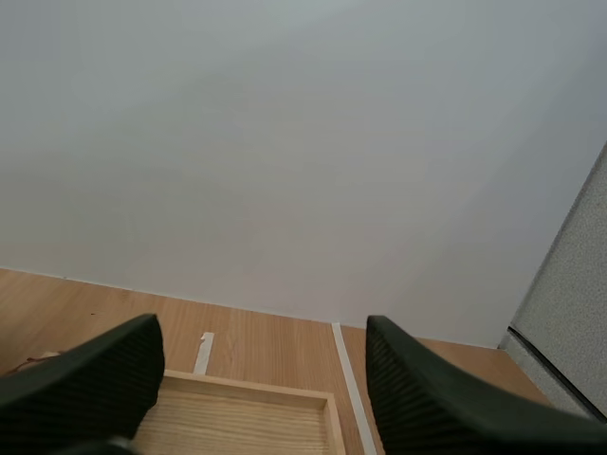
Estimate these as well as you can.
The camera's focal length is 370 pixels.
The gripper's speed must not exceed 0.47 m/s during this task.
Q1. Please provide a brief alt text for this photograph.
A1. Gripper above a wooden tray

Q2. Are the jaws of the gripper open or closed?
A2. Open

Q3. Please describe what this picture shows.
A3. Two dark gripper fingers extend over a shallow light-wood tray on a wood-grain surface marked with pale strips, with a plain pale wall or panel behind it and a grey textured surface at the right.

Q4. Is the spot at pixel (161,313) farther from the camera than the tray @ (248,417)? Return JSON.
A4. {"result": true}

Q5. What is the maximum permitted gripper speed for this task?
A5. 0.47 m/s

Q6. How far off is the spot at pixel (422,432) from whoever took this picture in cm? Return JSON.
A6. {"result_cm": 7.1}

